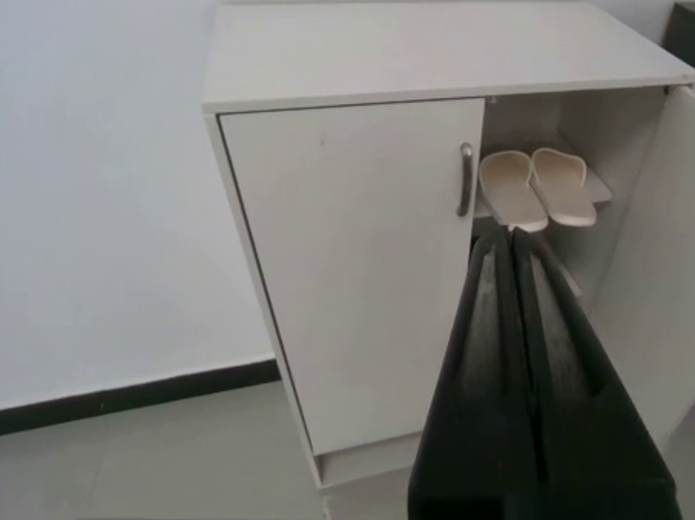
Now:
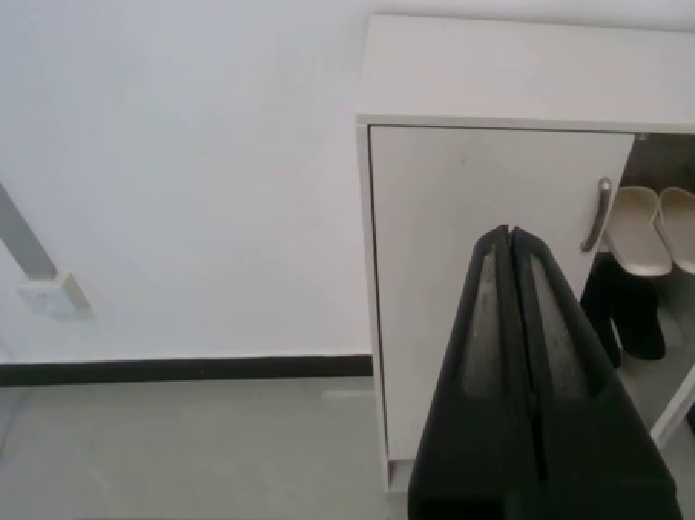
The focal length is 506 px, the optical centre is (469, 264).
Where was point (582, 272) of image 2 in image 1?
[464, 235]
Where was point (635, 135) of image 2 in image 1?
[486, 99]
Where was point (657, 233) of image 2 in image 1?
[534, 193]
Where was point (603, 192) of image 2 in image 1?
[466, 157]
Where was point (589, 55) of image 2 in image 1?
[441, 30]
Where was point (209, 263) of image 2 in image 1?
[88, 288]
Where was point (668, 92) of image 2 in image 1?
[514, 57]
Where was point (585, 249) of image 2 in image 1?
[461, 213]
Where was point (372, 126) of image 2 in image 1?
[220, 115]
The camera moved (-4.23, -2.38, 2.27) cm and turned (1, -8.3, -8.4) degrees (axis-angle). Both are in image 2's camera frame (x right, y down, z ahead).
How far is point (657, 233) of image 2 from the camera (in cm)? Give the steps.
Match in image 1: (534, 193)
Lens distortion: small
With the camera's turn undone = (534, 193) rotated by (-1, 8.3, 8.4) degrees = (619, 216)
Shift in x = 619 - 657 = -38 px
Pixels from centre = 619 - 469 = 150 px
Depth = (focal length * move right - pixels from centre * move ahead) / shift = (506 * (-4.23) - 150 * 2.27) / (-38) = (-2140.38 - 340.5) / (-38) = -2480.88 / (-38) = 65.3 cm
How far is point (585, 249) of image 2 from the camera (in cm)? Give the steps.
Match in image 1: (461, 213)
Lens distortion: small
With the camera's turn undone = (461, 213) rotated by (-1, 8.3, 8.4) degrees = (541, 226)
Shift in x = 541 - 585 = -44 px
Pixels from centre = 541 - 469 = 72 px
Depth = (focal length * move right - pixels from centre * move ahead) / shift = (506 * (-4.23) - 72 * 2.27) / (-44) = (-2140.38 - 163.44) / (-44) = -2303.82 / (-44) = 52.4 cm
